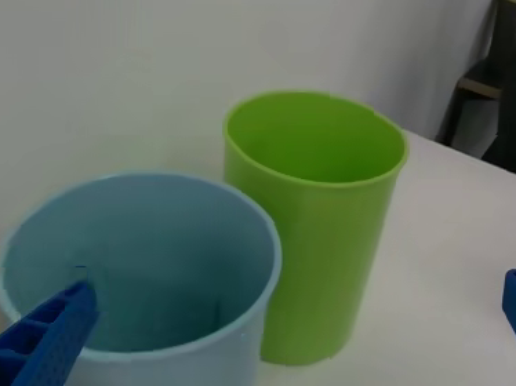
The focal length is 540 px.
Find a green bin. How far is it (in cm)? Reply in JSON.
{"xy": [313, 210], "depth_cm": 42.5}
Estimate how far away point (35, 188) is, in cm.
45.7
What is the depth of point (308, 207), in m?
0.42
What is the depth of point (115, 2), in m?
0.46
